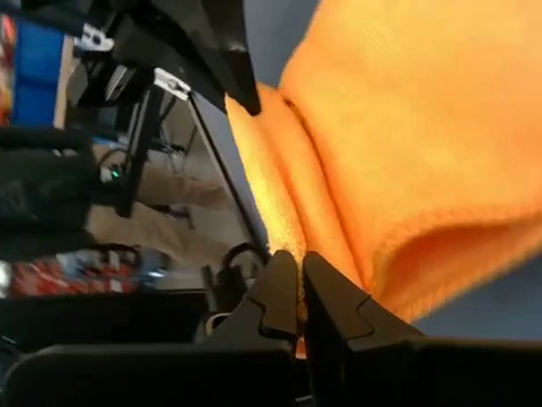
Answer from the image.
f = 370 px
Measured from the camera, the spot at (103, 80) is 24.9 cm away.
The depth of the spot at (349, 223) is 11.4 cm.
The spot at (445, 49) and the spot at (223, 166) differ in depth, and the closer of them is the spot at (445, 49).
